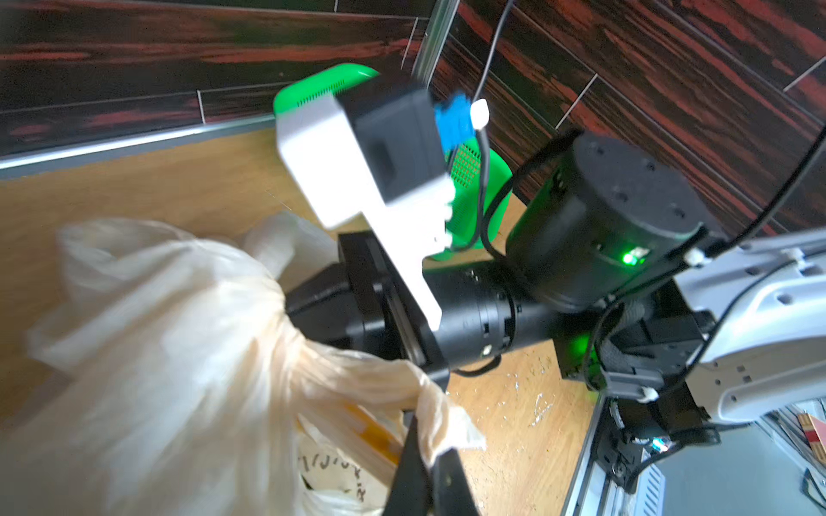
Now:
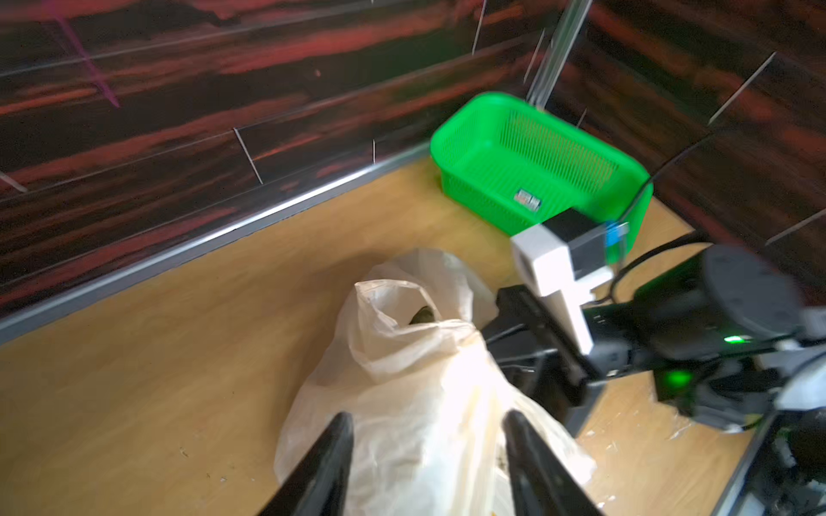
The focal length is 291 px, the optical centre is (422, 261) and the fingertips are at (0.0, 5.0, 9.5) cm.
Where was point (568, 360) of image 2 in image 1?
[409, 342]
